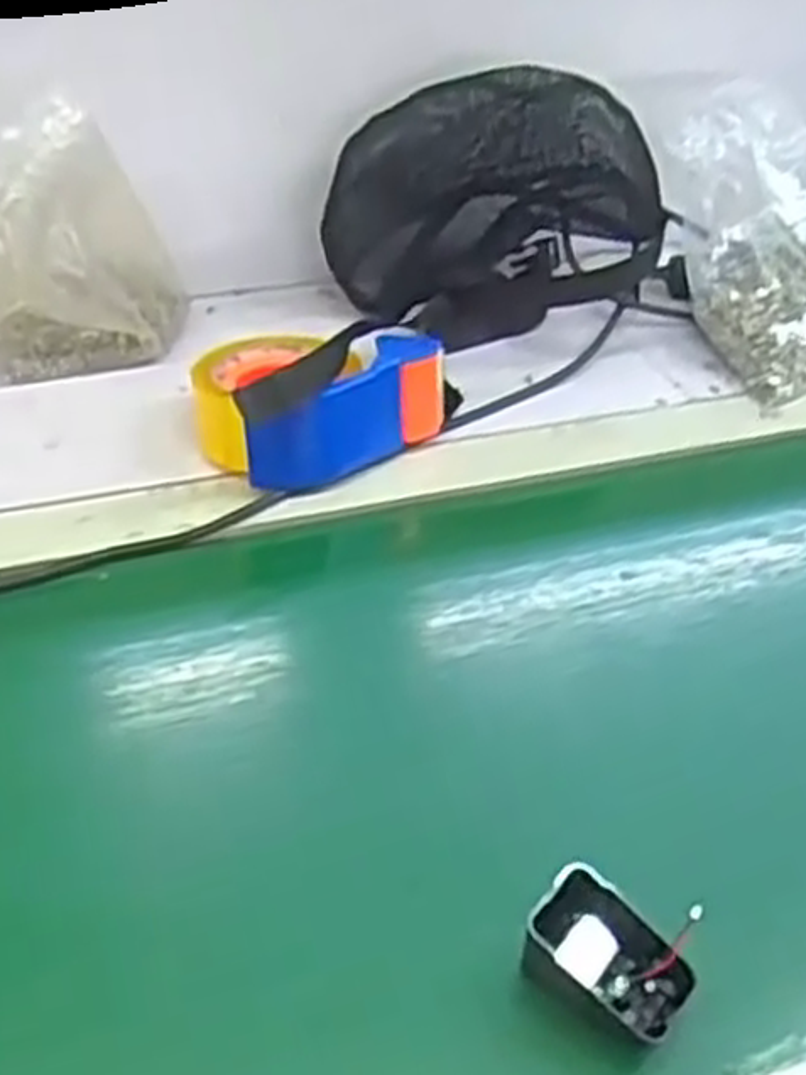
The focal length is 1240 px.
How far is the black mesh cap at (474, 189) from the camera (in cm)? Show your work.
Opposite edges: (323, 215), (668, 215)
Actual size ≈ 25.8 cm
Size in pixels = 668 - 323 = 345 px
Depth = focal length * actual size / size in pixels = 1240 * 25.8 / 345 = 92.7 cm
